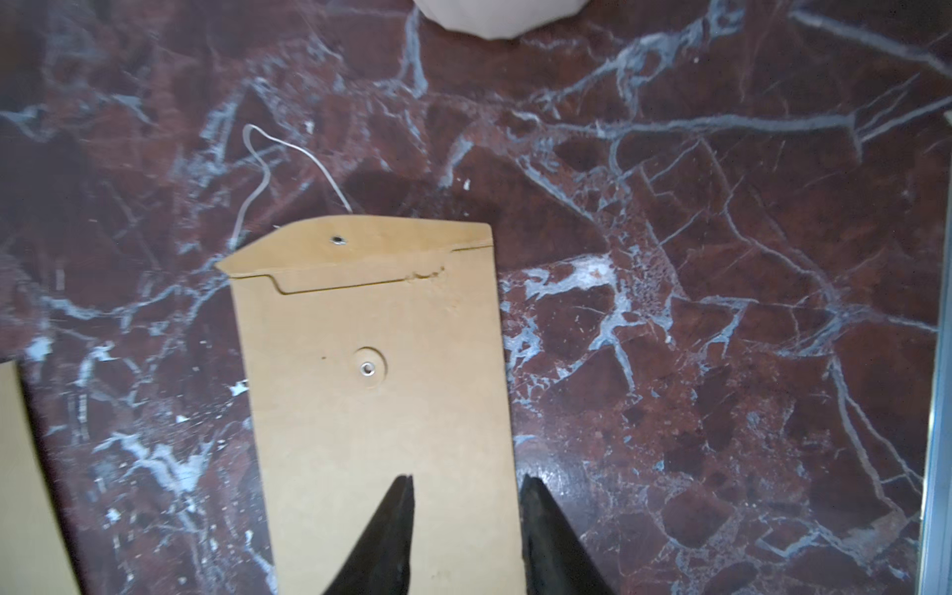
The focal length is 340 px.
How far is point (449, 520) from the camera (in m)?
0.216
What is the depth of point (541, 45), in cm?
18.6
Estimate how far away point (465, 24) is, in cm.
17.5
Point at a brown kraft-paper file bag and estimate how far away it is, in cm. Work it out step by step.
Position in the image: (362, 294)
Edges: (253, 422), (507, 397)
Span in pixels = sqrt((507 - 253)**2 + (422 - 397)**2) = 255 px
Real span ~ 17.1 cm
Depth = focal length * real span / span in pixels = 340 * 17.1 / 255 = 22.8 cm
